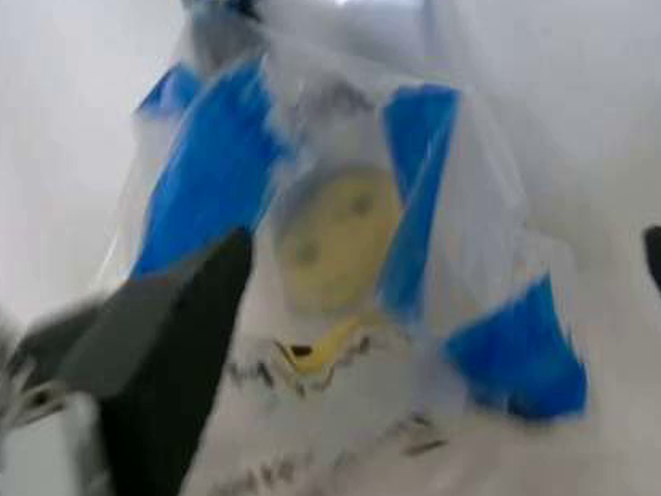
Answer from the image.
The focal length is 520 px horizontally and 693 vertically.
Input: distance camera the garbage bag at x=351, y=253
Roughly is fine.
Output: 442 mm.
Input: Could you estimate how far pixel x=551, y=5 is from the camera? Roughly is fine.
Output: 325 mm.
Input: Which of these is closer to the viewer: pixel x=341, y=266 or pixel x=496, y=87?
Output: Pixel x=496, y=87.
Input: Can you estimate how far pixel x=551, y=5 is from the garbage bag at x=351, y=253? Roughly is fine.
Output: 211 mm.
Input: How far are pixel x=48, y=194 and pixel x=341, y=266 from each other? Roughly is fine.
Output: 327 mm.
Input: From where this photo was taken, how far away is pixel x=290, y=282? Roughly is fine.
Output: 451 mm.
